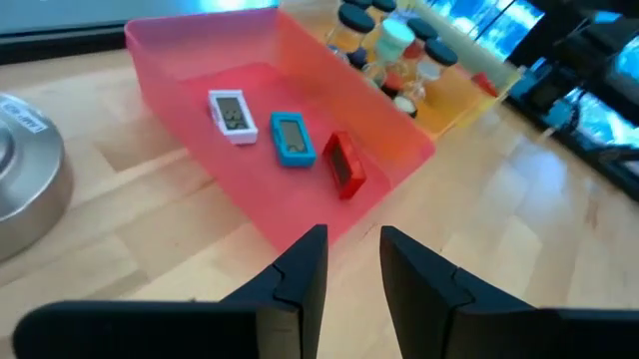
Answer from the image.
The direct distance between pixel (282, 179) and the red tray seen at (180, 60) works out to 176 mm.
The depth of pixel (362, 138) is 385 mm.
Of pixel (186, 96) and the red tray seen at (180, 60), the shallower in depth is pixel (186, 96).
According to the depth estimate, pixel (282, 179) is 318 mm from the camera.
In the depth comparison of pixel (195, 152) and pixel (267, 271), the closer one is pixel (267, 271).
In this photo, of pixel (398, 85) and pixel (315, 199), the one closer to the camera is pixel (315, 199).
